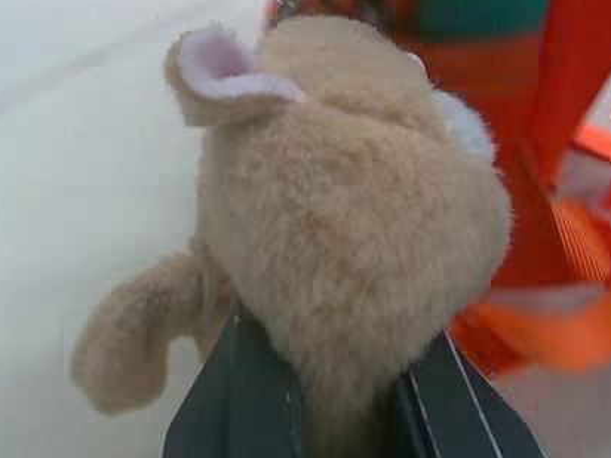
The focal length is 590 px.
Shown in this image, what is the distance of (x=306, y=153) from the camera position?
7.5cm

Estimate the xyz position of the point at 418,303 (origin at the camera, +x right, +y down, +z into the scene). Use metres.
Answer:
(0.013, 0.009, 0.069)

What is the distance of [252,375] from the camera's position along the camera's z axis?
0.206ft

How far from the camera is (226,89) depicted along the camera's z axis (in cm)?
7.1

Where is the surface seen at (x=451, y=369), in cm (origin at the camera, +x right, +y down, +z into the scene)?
(1.6, 1.6, 6.7)

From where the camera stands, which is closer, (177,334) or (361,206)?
(361,206)

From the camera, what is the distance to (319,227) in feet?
0.232

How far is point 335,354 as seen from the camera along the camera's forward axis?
0.218 ft

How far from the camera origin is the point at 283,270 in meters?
0.069

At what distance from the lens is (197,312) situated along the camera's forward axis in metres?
0.097

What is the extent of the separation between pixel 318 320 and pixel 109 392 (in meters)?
0.052

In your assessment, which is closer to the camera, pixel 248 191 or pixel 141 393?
pixel 248 191

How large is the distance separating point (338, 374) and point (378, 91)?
4.1cm

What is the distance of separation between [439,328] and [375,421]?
0.044ft

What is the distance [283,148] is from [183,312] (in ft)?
0.121

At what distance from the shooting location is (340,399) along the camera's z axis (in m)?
0.067

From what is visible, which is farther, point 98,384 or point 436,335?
point 98,384

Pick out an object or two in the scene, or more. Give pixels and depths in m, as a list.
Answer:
- hamster [358, 226]: 0.071 m
